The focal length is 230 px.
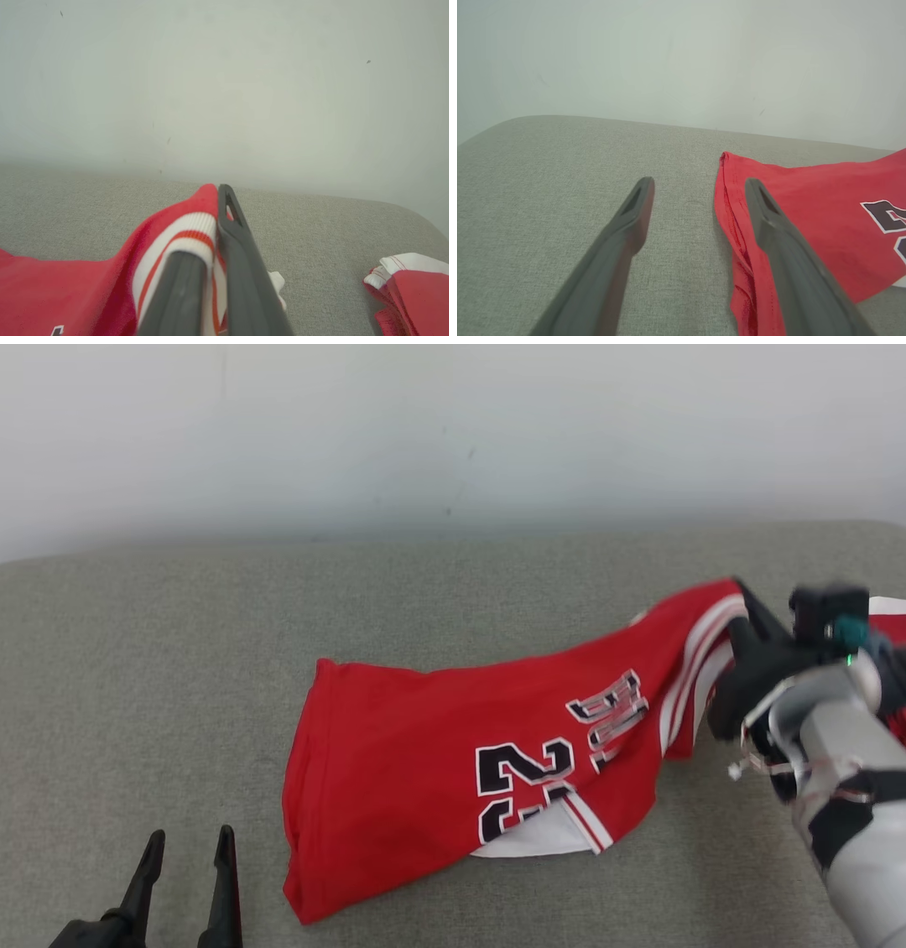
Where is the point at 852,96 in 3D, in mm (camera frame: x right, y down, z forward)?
(479, -202, 602)

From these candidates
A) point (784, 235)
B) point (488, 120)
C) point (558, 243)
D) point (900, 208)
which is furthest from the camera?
point (488, 120)

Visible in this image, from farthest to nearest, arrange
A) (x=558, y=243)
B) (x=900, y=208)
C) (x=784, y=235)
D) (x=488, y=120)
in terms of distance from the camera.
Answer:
(x=488, y=120) > (x=900, y=208) > (x=558, y=243) > (x=784, y=235)

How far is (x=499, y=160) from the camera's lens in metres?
0.299

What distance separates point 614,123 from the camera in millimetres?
428

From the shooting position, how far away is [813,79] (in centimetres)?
58.2

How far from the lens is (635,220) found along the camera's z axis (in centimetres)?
8.2

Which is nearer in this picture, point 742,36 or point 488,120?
point 742,36

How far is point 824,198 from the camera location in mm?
255

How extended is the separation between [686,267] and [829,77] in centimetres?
64.0

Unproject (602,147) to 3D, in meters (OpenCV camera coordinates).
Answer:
(-0.116, -0.030, 0.337)

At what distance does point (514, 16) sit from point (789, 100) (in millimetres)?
699

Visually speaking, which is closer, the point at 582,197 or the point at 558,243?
the point at 558,243

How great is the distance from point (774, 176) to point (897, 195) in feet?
0.470

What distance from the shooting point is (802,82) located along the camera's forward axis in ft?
1.921

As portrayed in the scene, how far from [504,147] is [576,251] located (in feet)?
0.786

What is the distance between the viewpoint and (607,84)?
1.927ft

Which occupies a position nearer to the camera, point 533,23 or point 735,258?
point 735,258

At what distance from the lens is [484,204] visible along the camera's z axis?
0.231 metres

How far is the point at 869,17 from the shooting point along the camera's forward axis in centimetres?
51.0

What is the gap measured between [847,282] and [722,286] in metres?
0.112

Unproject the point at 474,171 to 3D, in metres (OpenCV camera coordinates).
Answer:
(-0.255, 0.004, 0.278)

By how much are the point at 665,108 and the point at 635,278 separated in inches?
19.98
